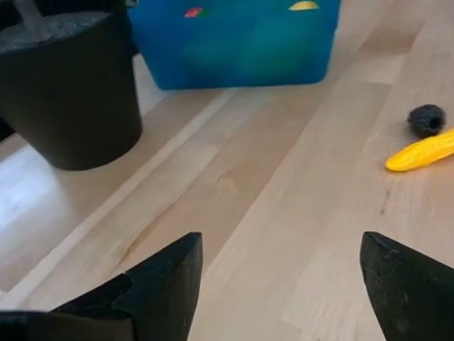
remaining stroke from the gripper tips to the small dark ball (mm) = 137
jaw tip to the small yellow fruit at <432, 149> distance (mm) = 160
lateral correction for the small dark ball (mm) = right 115
Fingers up or down in cam image for the small dark ball = up
